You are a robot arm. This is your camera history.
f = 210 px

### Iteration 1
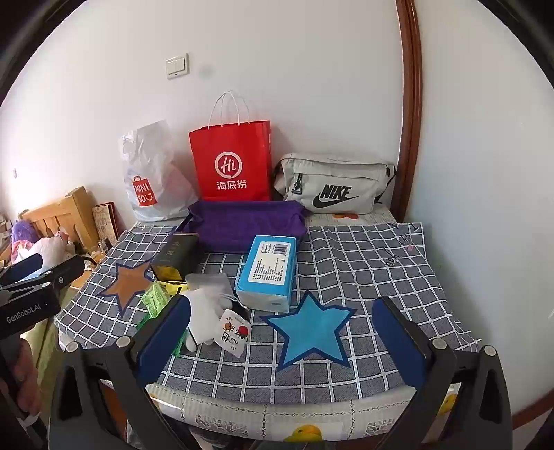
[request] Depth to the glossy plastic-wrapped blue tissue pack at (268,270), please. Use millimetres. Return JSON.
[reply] {"estimate_mm": 382}
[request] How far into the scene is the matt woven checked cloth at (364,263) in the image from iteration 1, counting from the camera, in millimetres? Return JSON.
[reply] {"estimate_mm": 463}
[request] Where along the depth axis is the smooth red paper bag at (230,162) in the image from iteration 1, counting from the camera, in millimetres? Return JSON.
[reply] {"estimate_mm": 597}

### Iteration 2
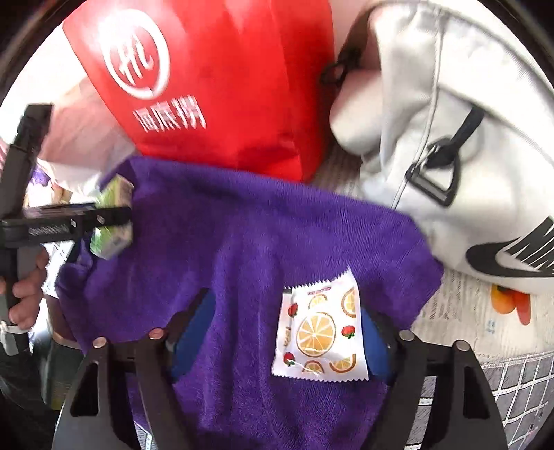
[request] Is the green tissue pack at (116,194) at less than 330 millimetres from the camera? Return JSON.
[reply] {"estimate": true}
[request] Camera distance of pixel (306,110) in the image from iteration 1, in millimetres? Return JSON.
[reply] {"estimate_mm": 613}
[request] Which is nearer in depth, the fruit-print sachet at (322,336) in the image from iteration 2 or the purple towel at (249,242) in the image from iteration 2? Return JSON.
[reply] {"estimate": "fruit-print sachet"}

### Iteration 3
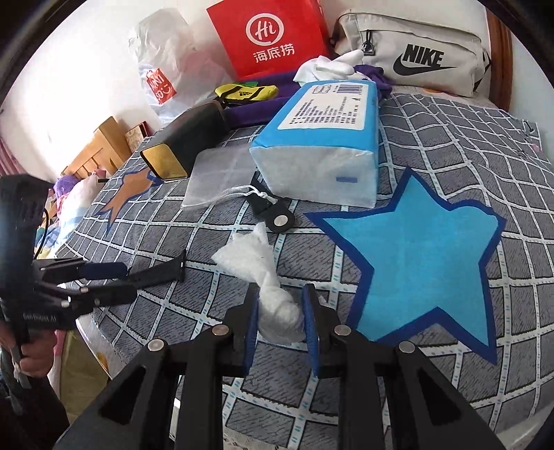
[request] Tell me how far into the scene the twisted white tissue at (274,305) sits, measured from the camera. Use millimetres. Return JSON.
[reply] {"estimate_mm": 104}
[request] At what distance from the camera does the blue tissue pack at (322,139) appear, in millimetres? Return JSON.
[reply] {"estimate_mm": 126}
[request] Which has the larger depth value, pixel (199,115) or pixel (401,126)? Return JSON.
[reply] {"estimate": "pixel (199,115)"}
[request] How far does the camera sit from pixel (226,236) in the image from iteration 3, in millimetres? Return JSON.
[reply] {"estimate_mm": 173}
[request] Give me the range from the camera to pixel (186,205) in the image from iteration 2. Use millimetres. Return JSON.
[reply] {"estimate_mm": 197}

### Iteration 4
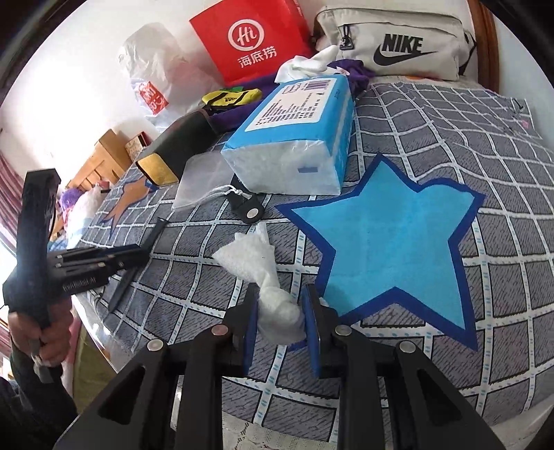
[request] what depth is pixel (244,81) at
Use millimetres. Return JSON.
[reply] {"estimate_mm": 420}

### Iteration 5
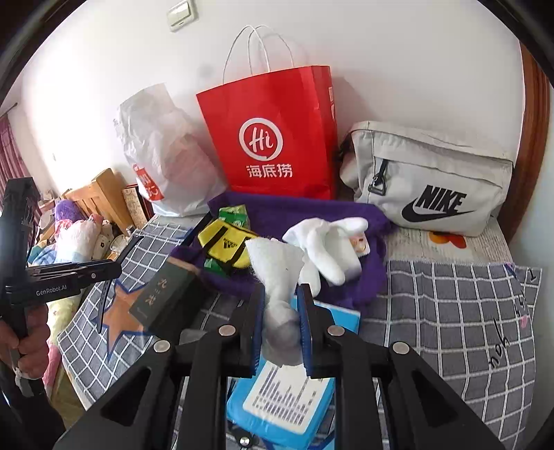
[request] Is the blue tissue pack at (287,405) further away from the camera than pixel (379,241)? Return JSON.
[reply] {"estimate": false}
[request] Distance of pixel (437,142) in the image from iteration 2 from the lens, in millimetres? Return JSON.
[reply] {"estimate_mm": 85}
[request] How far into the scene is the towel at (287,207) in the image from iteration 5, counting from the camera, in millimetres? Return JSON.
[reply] {"estimate_mm": 420}
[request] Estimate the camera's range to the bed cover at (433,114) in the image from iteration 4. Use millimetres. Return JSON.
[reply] {"estimate_mm": 183}
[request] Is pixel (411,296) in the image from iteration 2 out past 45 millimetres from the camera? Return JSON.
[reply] {"estimate": true}
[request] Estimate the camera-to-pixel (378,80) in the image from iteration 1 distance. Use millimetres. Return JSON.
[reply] {"estimate_mm": 533}
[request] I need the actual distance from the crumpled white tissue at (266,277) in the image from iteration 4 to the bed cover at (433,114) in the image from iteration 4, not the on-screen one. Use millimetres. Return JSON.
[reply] {"estimate_mm": 271}
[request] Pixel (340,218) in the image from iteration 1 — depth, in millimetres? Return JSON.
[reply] {"estimate_mm": 632}
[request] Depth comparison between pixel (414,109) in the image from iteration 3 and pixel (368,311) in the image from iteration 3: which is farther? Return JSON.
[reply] {"estimate": "pixel (414,109) in the image from iteration 3"}
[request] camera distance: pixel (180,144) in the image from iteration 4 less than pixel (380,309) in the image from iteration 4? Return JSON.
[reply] {"estimate": false}
